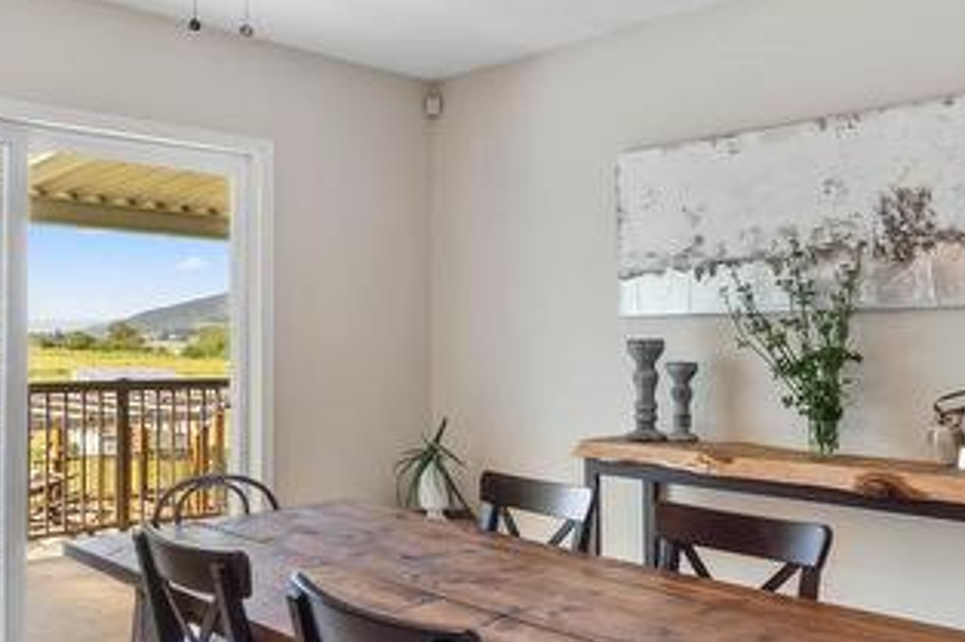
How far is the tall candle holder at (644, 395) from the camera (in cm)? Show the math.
Endpoints: (645, 337), (645, 439)
True size ≈ 36.6 cm
Size in the image = 439 − 337 = 102 px
Focal length ≈ 960 px
Depth = focal length × true size ÷ size in the image = 960 × 36.6 ÷ 102 = 344.5 cm
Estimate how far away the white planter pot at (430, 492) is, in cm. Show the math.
Endpoints: (433, 464), (433, 520)
True size ≈ 25.0 cm
Size in the image = 520 − 464 = 56 px
Depth = focal length × true size ÷ size in the image = 960 × 25.0 ÷ 56 = 428.6 cm
